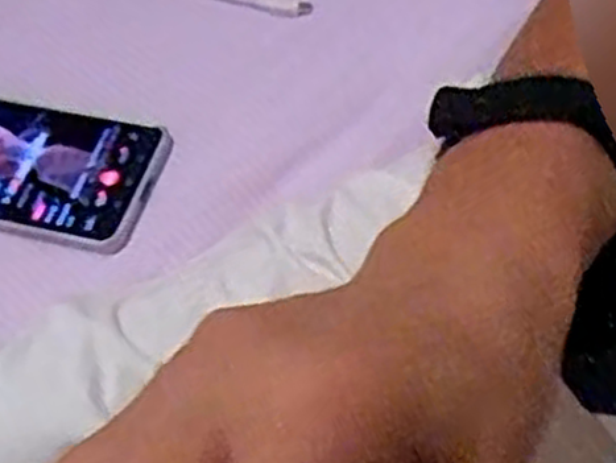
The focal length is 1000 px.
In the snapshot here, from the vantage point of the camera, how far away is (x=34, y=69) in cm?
54.7

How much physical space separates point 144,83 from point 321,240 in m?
0.206

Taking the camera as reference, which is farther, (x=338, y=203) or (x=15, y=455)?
(x=338, y=203)

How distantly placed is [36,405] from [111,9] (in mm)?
311

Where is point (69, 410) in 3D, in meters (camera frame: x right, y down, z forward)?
(-0.082, 0.062, 0.340)

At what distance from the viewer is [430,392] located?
18.5 centimetres

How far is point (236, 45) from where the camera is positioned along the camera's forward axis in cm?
56.5

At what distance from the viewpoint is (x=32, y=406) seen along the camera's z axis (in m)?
0.340

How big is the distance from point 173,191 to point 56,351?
0.168 meters

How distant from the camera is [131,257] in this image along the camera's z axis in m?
0.479

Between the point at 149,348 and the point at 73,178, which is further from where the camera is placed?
the point at 73,178

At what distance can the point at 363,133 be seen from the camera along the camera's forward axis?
52.0cm

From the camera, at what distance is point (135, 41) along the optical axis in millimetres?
567

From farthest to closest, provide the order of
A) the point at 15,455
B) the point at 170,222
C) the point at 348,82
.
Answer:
the point at 348,82
the point at 170,222
the point at 15,455

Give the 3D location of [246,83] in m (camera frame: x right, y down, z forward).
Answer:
(-0.034, -0.080, 0.548)

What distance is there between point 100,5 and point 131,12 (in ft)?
0.070

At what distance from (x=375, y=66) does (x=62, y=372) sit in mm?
275

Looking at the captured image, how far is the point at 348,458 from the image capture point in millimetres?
168

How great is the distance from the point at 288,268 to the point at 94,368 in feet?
0.261

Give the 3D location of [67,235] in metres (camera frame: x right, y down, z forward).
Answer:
(-0.119, 0.002, 0.495)

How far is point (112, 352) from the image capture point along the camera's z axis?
1.141ft

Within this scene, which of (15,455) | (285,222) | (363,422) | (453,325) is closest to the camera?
(363,422)

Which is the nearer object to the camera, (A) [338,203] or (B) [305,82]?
(A) [338,203]
